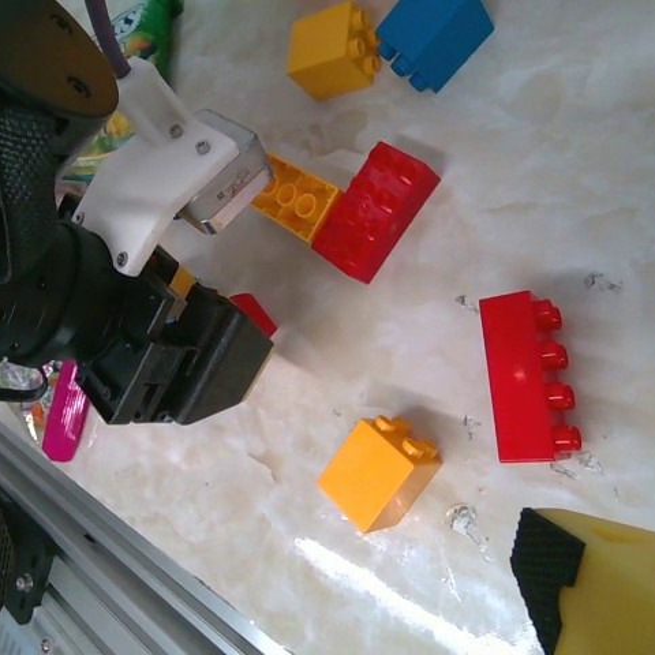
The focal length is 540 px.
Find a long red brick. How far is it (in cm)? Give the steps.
Position in the image: (527, 375)
Endpoints: (519, 291), (542, 461)
Size in the image = √((542 - 519)² + (461 - 291)²) = 172 px
True size ≈ 6.3 cm
Depth = focal length · true size / size in the image = 540 · 6.3 / 172 = 19.8 cm
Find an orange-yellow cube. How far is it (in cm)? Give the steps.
Position in the image: (377, 471)
Endpoints: (343, 445), (413, 500)
Size in the image = √((413 - 343)² + (500 - 445)²) = 89 px
True size ≈ 4.0 cm
Depth = focal length · true size / size in the image = 540 · 4.0 / 89 = 24.3 cm
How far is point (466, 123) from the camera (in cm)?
26.0
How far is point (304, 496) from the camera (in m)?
0.284
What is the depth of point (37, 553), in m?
0.417
